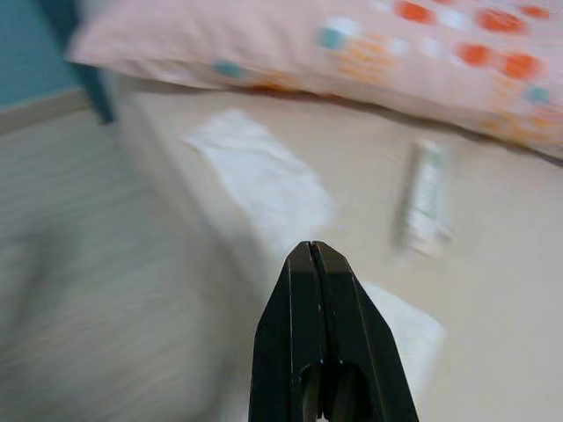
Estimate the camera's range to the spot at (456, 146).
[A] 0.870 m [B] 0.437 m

[B]

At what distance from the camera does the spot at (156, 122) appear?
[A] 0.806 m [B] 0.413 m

[B]

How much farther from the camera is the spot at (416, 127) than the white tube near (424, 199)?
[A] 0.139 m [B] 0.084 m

[B]

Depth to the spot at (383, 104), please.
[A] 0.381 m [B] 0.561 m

[A]

